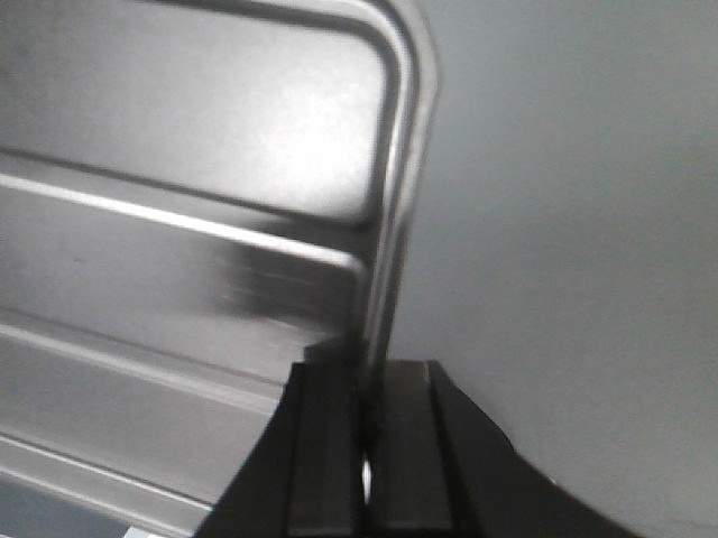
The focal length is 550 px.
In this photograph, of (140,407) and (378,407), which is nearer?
(378,407)

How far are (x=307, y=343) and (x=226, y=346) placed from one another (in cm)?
2.0

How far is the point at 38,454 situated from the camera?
0.503 feet

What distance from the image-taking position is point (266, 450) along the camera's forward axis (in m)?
0.081

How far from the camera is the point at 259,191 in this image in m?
0.119

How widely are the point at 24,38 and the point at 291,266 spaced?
7.7cm

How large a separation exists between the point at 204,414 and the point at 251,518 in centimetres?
7.6

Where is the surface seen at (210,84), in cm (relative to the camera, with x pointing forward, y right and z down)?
(11.6, -3.1, -3.5)

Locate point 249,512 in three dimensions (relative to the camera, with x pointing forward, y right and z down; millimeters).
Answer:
(67, -13, 32)

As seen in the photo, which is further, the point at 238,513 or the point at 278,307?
the point at 278,307

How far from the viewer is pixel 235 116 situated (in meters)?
0.117

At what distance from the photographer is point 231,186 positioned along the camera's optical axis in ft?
0.395

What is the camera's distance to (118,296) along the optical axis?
13.2 centimetres

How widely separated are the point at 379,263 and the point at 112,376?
0.248ft

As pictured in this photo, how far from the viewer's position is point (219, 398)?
135mm

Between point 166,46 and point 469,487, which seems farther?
point 166,46

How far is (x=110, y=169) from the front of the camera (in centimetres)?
12.4
